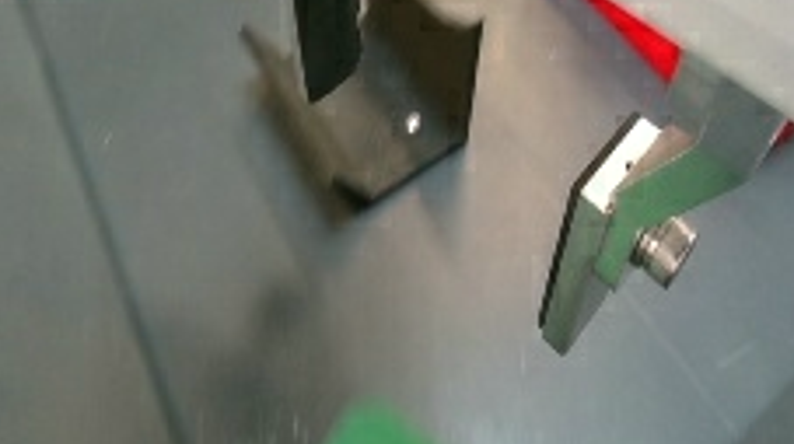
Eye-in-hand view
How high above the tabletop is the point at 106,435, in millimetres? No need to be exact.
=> Roughly 33 mm
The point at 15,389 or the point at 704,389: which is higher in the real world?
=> The point at 15,389
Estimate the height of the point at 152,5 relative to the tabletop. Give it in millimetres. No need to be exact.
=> Roughly 0 mm
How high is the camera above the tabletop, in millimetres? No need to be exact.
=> Roughly 270 mm
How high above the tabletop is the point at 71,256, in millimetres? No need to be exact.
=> Roughly 26 mm
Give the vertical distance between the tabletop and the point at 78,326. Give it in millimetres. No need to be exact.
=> Roughly 31 mm
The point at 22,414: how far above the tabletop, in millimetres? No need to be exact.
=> Roughly 53 mm
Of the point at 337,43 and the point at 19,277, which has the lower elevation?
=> The point at 19,277
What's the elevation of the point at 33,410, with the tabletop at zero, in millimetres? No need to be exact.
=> Roughly 51 mm
